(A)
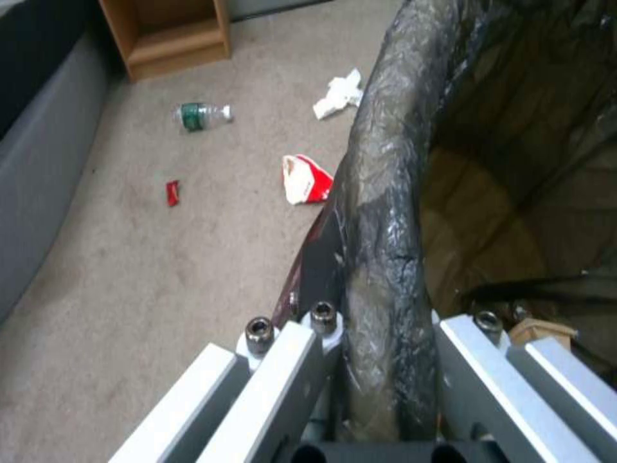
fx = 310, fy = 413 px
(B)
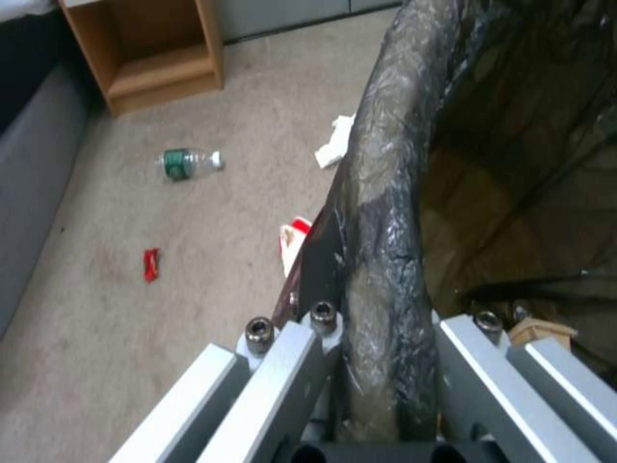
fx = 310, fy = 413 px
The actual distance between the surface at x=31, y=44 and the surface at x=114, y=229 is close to 466 mm.
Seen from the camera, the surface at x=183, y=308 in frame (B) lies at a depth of 619 mm.
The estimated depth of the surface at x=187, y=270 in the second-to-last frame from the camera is 674 mm.
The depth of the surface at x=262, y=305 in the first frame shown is 610 mm.
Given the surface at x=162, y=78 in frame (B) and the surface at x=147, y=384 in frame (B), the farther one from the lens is the surface at x=162, y=78 in frame (B).
